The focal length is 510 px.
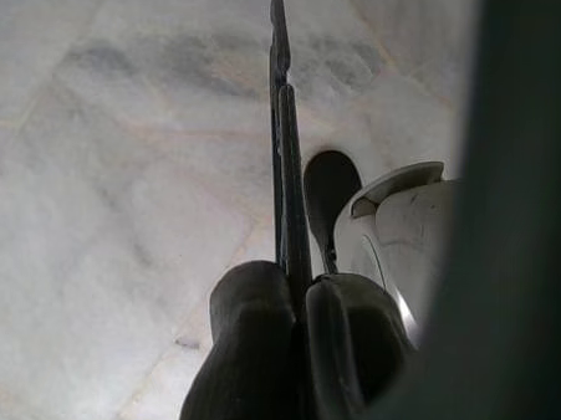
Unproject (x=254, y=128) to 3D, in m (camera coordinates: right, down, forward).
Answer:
(-0.032, -0.097, 0.612)

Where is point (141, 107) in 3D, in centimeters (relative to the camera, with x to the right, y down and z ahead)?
(-16.9, -12.4, 61.4)

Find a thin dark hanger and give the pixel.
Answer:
(281, 123)

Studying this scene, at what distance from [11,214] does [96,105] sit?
17.7 cm

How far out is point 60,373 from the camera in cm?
64.2

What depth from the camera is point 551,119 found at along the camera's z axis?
0.089 meters

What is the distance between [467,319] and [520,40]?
0.073 meters

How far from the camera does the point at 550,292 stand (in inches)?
2.73

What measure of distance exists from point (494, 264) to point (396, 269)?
23.3cm

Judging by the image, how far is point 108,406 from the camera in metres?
0.645

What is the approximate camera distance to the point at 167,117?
61.4 centimetres

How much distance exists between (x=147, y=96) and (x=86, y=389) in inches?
15.22

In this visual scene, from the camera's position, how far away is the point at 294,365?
0.071 metres

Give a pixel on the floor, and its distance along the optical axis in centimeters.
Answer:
(15, 185), 62.2 centimeters

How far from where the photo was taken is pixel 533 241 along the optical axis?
0.249ft

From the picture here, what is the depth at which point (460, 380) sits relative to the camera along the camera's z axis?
65 mm

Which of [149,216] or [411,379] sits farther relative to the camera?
[149,216]

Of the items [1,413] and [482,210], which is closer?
[482,210]

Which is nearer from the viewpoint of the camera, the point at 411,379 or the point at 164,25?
the point at 411,379
